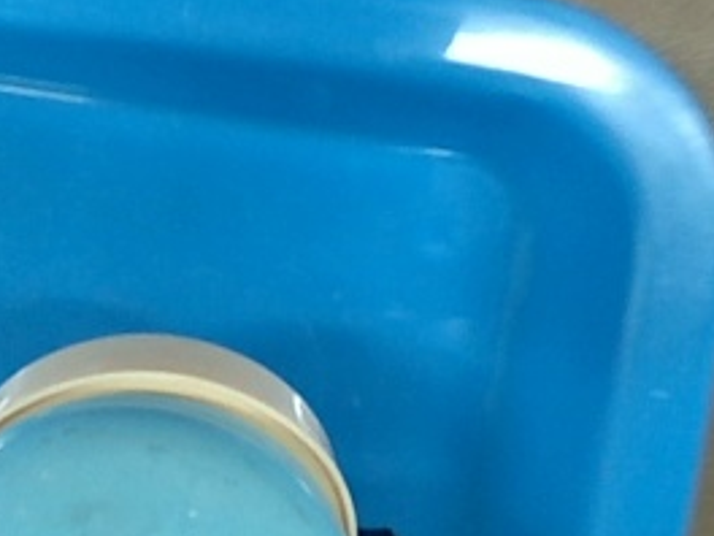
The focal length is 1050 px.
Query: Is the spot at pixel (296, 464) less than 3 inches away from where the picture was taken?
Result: no
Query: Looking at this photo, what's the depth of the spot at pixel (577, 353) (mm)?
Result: 164 millimeters
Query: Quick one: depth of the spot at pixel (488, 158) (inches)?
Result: 6.8 inches
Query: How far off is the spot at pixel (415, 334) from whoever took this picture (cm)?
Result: 18.3 centimeters
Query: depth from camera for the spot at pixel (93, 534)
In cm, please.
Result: 11.5 centimeters
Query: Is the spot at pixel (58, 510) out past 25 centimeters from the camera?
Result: no
